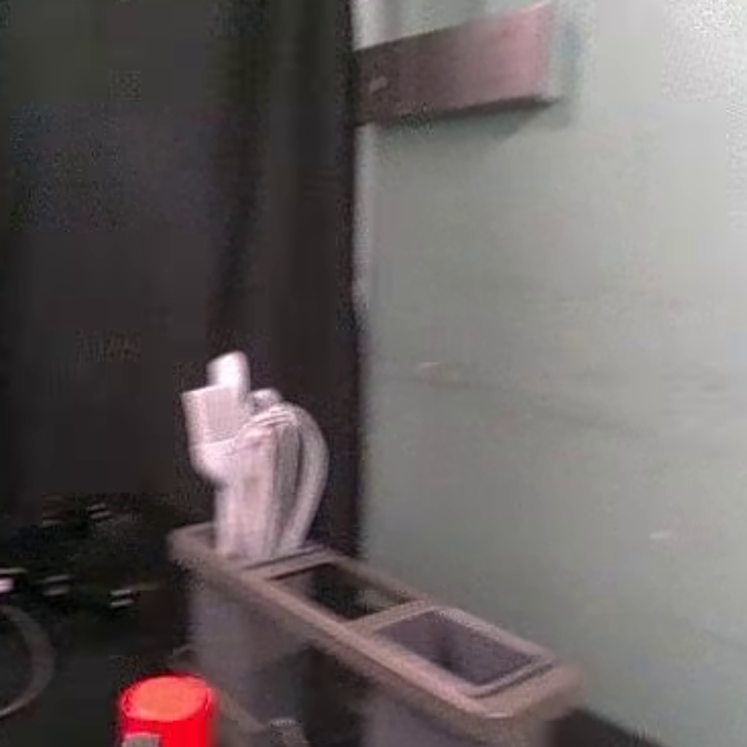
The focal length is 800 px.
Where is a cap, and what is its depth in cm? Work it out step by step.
Pixel: (174, 709)
Edge pixels: (121, 725), (214, 725)
Span in the image = 214 - 121 = 93 px
Actual span ≈ 3.2 cm
Depth = focal length · actual span / span in the image = 800 · 3.2 / 93 = 27.5 cm
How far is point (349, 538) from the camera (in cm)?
118.5
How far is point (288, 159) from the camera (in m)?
1.040
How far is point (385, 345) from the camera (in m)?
1.099
